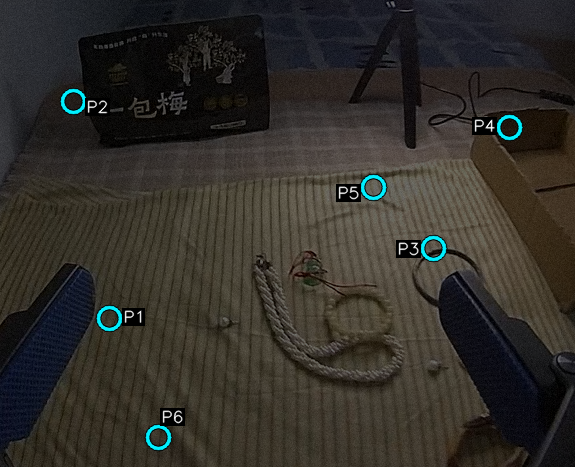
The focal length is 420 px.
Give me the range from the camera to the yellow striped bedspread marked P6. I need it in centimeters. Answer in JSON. {"estimate_cm": 28.1}
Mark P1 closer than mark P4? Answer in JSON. {"estimate": true}
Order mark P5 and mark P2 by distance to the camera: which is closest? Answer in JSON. {"estimate": "mark P5"}
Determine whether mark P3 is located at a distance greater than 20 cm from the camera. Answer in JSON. {"estimate": true}
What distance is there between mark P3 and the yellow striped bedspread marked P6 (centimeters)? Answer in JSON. {"estimate_cm": 30.7}
